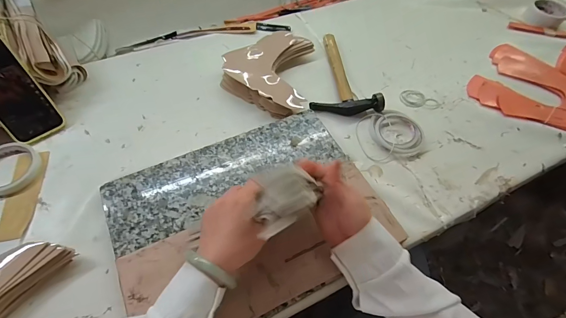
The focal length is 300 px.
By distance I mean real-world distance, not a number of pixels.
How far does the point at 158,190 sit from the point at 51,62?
32.4 cm

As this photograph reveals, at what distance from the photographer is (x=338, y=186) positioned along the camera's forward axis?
1.180 feet

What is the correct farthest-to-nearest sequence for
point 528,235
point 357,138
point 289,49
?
point 528,235 → point 289,49 → point 357,138

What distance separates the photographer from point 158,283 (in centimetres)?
38.4

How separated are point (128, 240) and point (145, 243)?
24 mm

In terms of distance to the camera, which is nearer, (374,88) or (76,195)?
(76,195)

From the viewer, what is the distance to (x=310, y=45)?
2.173 feet

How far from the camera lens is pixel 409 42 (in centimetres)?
75.6

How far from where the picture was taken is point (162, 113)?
1.882 feet

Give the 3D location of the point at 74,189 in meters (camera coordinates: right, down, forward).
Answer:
(-0.333, 0.049, 0.472)

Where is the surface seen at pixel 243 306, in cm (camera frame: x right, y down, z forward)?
(-5.0, 18.6, 37.2)

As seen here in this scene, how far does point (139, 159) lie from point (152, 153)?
2.3cm

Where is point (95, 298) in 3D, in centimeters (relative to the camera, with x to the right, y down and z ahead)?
(-26.0, 19.3, 40.6)

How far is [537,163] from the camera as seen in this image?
21.80 inches

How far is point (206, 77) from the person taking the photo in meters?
0.629

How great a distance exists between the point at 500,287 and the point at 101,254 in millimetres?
1326

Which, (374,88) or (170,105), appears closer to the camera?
(170,105)

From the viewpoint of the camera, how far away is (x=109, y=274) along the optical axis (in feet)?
1.351

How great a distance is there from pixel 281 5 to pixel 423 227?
2.203 feet

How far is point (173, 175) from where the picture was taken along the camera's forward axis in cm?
47.0

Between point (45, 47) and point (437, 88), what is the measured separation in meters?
0.770

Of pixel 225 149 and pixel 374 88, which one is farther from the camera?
pixel 374 88

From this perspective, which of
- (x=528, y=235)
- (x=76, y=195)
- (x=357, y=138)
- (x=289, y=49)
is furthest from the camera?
(x=528, y=235)
